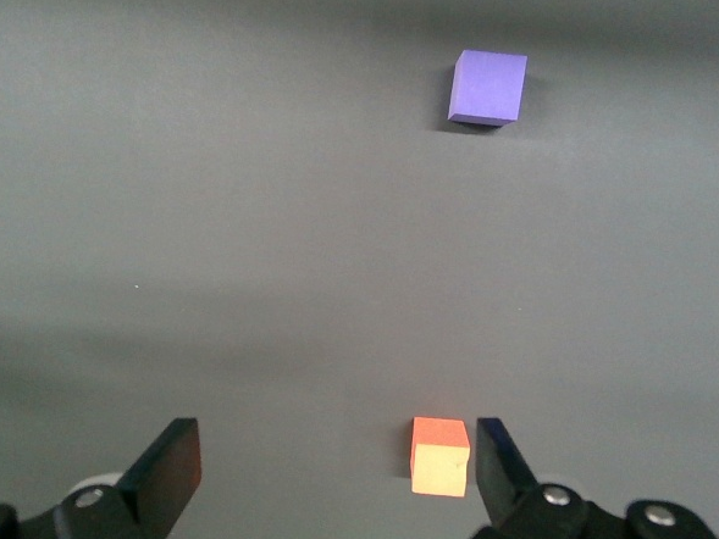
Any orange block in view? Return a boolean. true
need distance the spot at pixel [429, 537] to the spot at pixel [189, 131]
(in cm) 59.6 centimeters
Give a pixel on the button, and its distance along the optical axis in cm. button not visible
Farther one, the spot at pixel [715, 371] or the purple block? the spot at pixel [715, 371]
